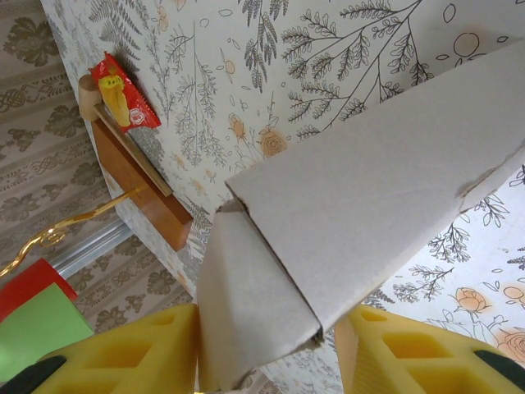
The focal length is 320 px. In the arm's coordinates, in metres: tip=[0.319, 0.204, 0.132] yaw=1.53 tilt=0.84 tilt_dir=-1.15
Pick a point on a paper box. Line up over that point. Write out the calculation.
Paper box: at (390, 176)
Going straight down, the gripper lands at: (441, 145)
Gap right in the picture: about 0.009 m, after correcting for the viewing angle (in raw pixels, the point is left of the landing spot)
Gap up in the picture: about 0.040 m, after correcting for the viewing angle (in raw pixels, the point is below the landing spot)
Picture right, in the arm's axes = (cos(yaw), sin(yaw)) = (cos(1.53), sin(1.53)) = (0.041, 0.999)
Picture up, in the arm's axes = (-sin(yaw), cos(yaw)) = (-0.999, 0.041)
Move = gap right * picture right + gap up * picture up = 0.009 * (0.041, 0.999) + 0.040 * (-0.999, 0.041) = (-0.040, 0.011) m
New position = tip + move = (0.319, 0.204) + (-0.040, 0.011) = (0.279, 0.215) m
Distance to move = sqrt((-0.040)^2 + 0.011^2) = 0.041 m
Lined up before the move (within 0.02 m)? 0.041 >= 0.02, so no
